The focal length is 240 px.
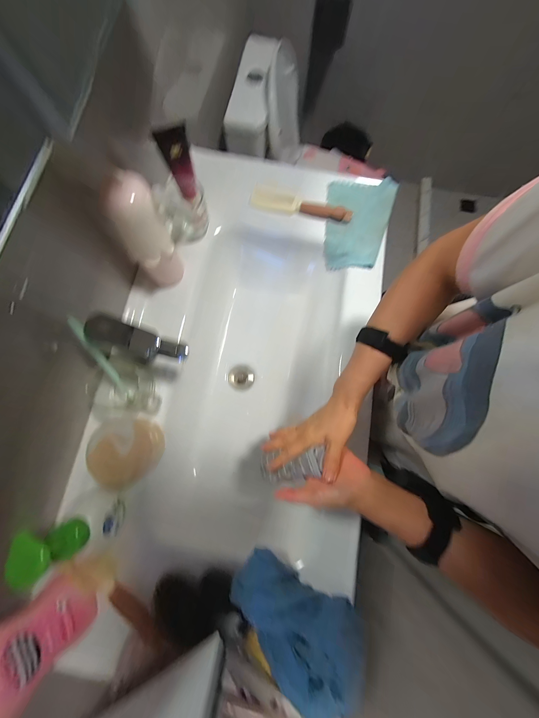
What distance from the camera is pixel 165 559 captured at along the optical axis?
1.281 feet

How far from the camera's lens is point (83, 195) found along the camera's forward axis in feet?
1.483

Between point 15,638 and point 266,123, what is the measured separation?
3.793 ft

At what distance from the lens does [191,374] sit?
0.578 meters

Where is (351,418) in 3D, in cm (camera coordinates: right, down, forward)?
(11.2, 8.2, 33.4)

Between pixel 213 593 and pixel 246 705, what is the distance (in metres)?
0.144

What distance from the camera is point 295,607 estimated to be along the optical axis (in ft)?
1.142

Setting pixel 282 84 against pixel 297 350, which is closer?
pixel 297 350

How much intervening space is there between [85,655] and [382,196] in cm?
99.0

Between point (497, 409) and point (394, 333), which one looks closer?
point (497, 409)

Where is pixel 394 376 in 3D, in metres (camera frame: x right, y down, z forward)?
(0.193, 0.027, 0.376)

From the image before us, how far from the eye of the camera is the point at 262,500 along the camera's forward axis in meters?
0.506

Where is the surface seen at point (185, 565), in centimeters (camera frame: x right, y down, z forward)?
(-13.5, 33.4, 39.4)

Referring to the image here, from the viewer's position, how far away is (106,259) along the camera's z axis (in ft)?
1.706

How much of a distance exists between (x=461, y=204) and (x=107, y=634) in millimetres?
2338

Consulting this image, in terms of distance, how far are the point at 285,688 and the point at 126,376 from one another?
1.724 ft

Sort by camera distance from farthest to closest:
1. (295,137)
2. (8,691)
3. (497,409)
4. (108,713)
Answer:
(295,137), (108,713), (8,691), (497,409)

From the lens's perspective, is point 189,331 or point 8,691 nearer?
point 8,691

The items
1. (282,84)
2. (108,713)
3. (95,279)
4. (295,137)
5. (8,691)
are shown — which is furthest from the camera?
(295,137)

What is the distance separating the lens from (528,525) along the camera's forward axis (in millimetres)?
181

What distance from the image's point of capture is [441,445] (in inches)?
10.40

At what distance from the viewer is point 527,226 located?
19.1 centimetres

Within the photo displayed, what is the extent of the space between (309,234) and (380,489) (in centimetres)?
51.2
